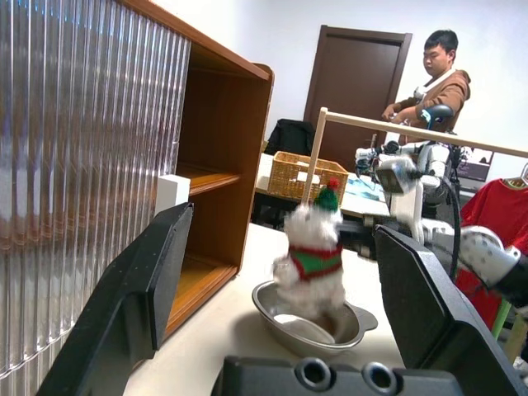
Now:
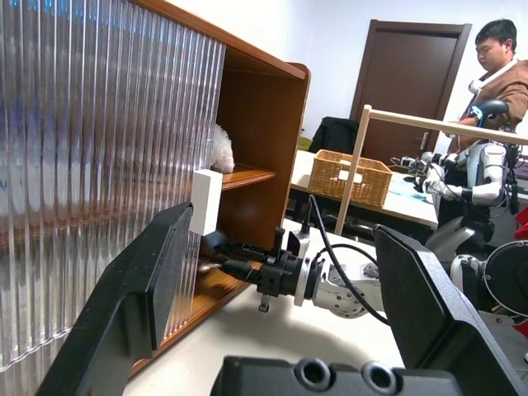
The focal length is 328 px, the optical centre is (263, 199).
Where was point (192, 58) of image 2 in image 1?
[156, 56]
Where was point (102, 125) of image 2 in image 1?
[56, 128]
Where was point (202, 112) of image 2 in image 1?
[167, 114]
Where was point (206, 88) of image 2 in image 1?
[171, 89]
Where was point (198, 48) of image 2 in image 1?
[162, 44]
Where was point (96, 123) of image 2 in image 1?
[48, 125]
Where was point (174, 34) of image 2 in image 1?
[136, 28]
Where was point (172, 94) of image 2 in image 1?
[134, 94]
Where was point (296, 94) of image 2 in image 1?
[260, 95]
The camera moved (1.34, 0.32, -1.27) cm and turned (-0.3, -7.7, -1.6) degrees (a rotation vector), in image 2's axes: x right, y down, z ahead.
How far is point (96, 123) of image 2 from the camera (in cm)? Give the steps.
In image 1: (48, 125)
Lens distortion: small
With the camera's turn undone = (48, 125) rotated by (0.3, 7.7, 1.6) degrees = (108, 124)
Disparity in x = 108 - 96 = 12 px
Pixels from centre = 108 - 263 = -155 px
Depth = (focal length · move right - pixels from centre · move ahead) / disparity = (328 · 1.34 - (-155) · (-1.27)) / 12 = (439.52 - 196.85) / 12 = 242.67 / 12 = 20.2 cm
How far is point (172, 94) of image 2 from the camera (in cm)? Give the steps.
In image 1: (134, 94)
Lens distortion: small
With the camera's turn undone = (134, 94) rotated by (0.3, 7.7, 1.6) degrees = (185, 94)
Disparity in x = 185 - 172 = 13 px
Pixels from centre = 185 - 263 = -78 px
Depth = (focal length · move right - pixels from centre · move ahead) / disparity = (328 · 1.34 - (-78) · (-1.27)) / 13 = (439.52 - 99.06) / 13 = 340.46 / 13 = 26.2 cm
